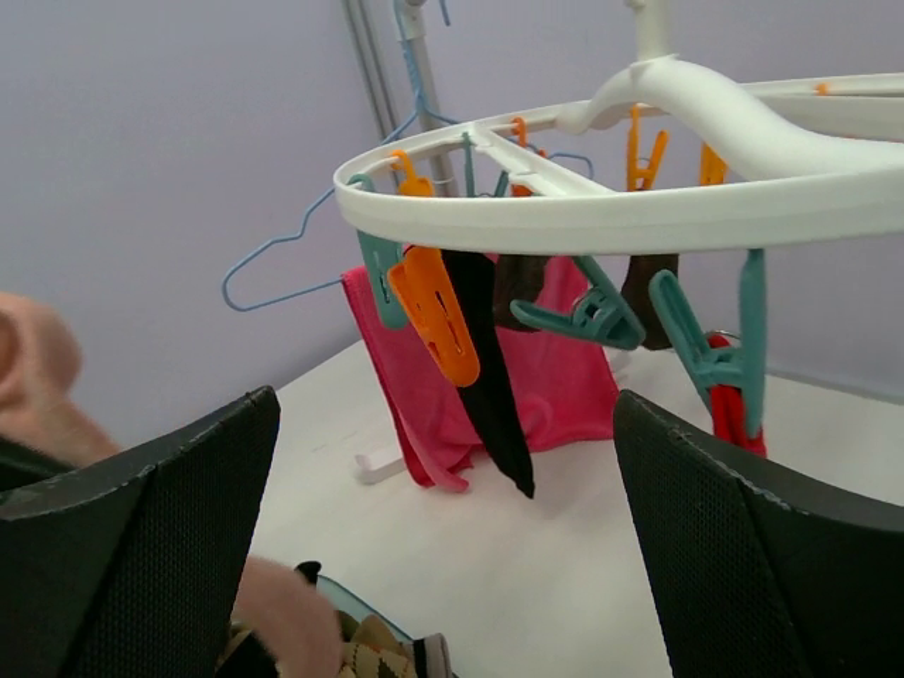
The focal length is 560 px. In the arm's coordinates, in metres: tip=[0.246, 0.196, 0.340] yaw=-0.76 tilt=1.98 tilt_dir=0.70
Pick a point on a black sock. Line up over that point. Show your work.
Black sock: at (497, 396)
Going straight down, the gripper lands: below the picture
Error right in the picture ≈ 0.004 m
Error up in the picture ≈ 0.194 m
Picture right, in the arm's axes = (cos(yaw), sin(yaw)) = (cos(-0.76), sin(-0.76)) = (0.725, -0.689)
Picture up, in the arm's axes = (-sin(yaw), cos(yaw)) = (0.689, 0.725)
Move = error right * picture right + error up * picture up = 0.004 * (0.725, -0.689) + 0.194 * (0.689, 0.725) = (0.137, 0.138) m
New position = tip + move = (0.246, 0.196) + (0.137, 0.138) = (0.383, 0.334) m
Length of the move = sqrt(0.137^2 + 0.138^2) = 0.194 m
Lined up before moving (within 0.02 m)? 0.194 >= 0.02, so no
